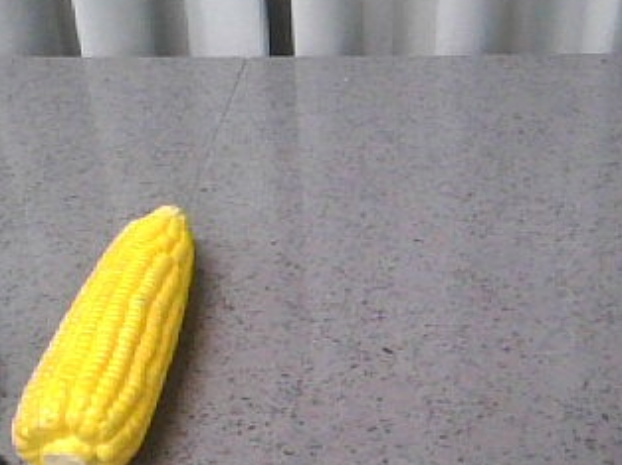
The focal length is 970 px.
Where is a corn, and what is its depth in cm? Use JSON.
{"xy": [86, 408], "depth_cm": 37.3}
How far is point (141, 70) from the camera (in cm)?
75.4
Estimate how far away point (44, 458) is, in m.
0.373
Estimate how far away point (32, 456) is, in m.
0.375
